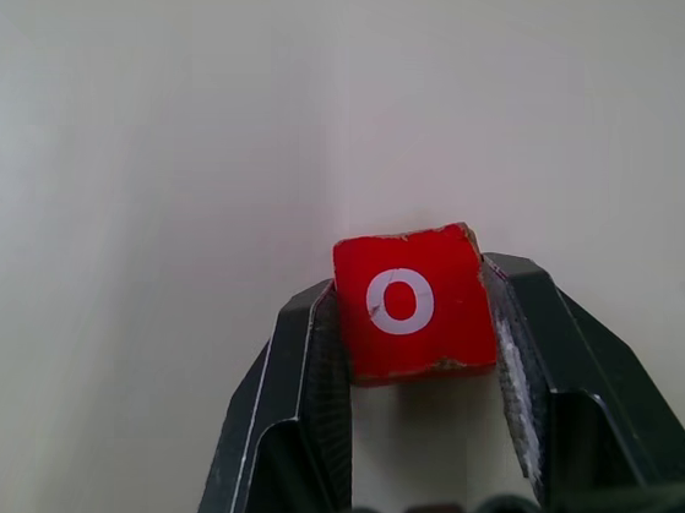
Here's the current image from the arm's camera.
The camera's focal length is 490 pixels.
<question>So how far away from us is the point at 261,274 in this picture? Measure in inches.</question>
<answer>4.5 in.</answer>
<question>Which one is more in the foreground, the point at 360,347 or the point at 615,371?</question>
<answer>The point at 615,371.</answer>
<question>Give the depth of the point at 83,255 relative to the camera. Measure in inches.</question>
<answer>4.8 in.</answer>
<question>Depth estimate for the point at 87,283, please. Measure in inches.</question>
<answer>4.7 in.</answer>
<question>hey which is further back, the point at 322,229 or the point at 398,383</question>
<answer>The point at 322,229.</answer>
